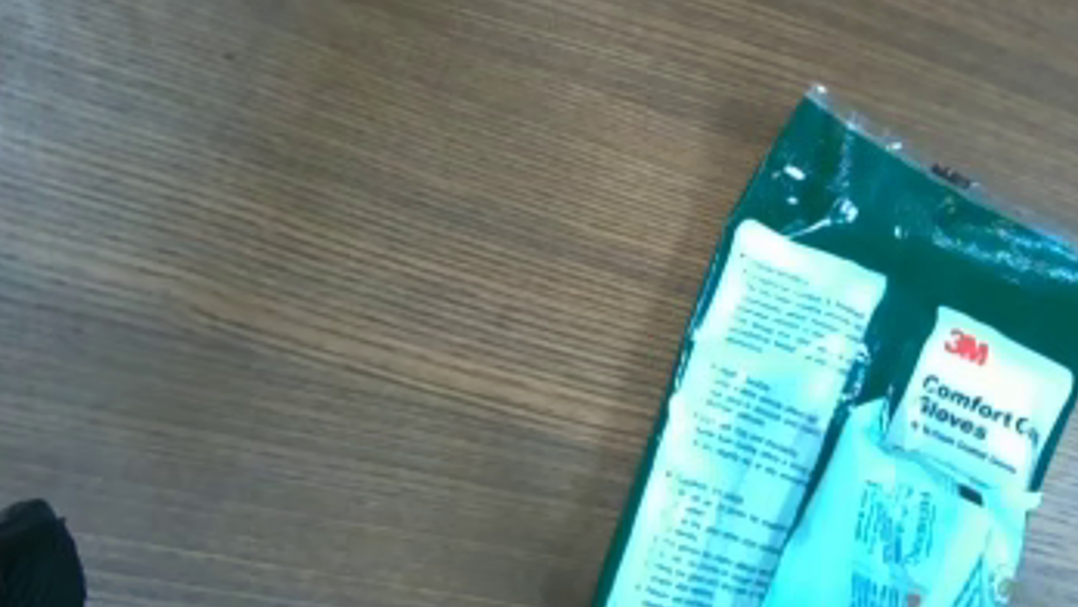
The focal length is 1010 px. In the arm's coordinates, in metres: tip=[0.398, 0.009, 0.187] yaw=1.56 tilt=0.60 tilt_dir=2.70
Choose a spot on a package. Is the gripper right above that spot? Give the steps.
Package: at (890, 326)
Going straight down, the gripper lands at: (455, 371)
Error right in the image: about 0.132 m
Error up in the image: about 0.013 m
Image right, in the arm's axes = (cos(yaw), sin(yaw)) = (cos(1.56), sin(1.56)) = (0.011, 1.000)
Image up, in the arm's axes = (-sin(yaw), cos(yaw)) = (-1.000, 0.011)
Move = error right * image right + error up * image up = 0.132 * (0.011, 1.000) + 0.013 * (-1.000, 0.011) = (-0.012, 0.132) m
New position = tip + move = (0.398, 0.009) + (-0.012, 0.132) = (0.386, 0.141) m
Length of the move = sqrt((-0.012)^2 + 0.132^2) = 0.133 m
Lined up (within 0.02 m)? 0.133 >= 0.02, so no
